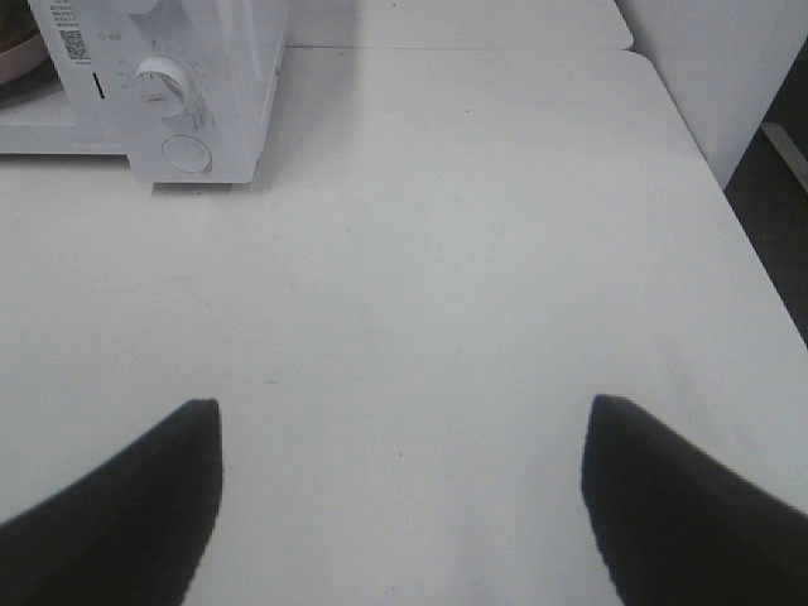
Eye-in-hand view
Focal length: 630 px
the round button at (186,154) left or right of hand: Left
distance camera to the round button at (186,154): 490 millimetres
